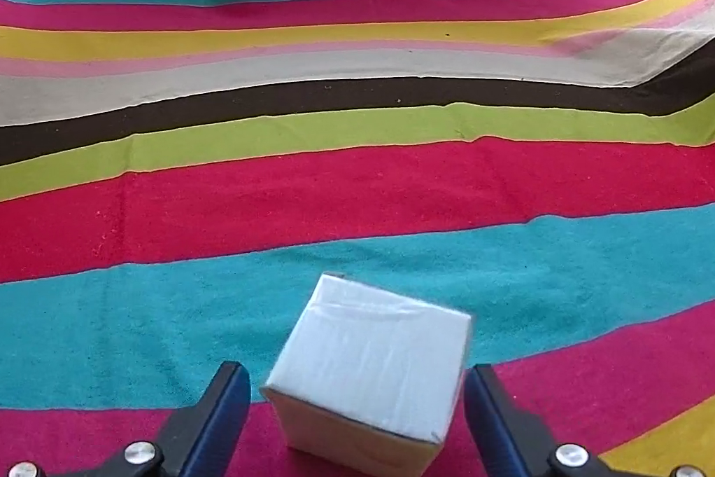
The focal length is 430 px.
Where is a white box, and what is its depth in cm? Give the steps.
Position in the image: (360, 387)
Edge pixels: (280, 354), (455, 404)
Span in the image = √((455 - 280)² + (404 - 354)²) = 182 px
Physical span ≈ 3.9 cm
Distance = focal length × physical span / span in the image = 430 × 3.9 / 182 = 9.2 cm
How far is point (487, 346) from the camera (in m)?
0.144
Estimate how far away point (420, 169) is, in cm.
20.9
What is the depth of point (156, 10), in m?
0.336
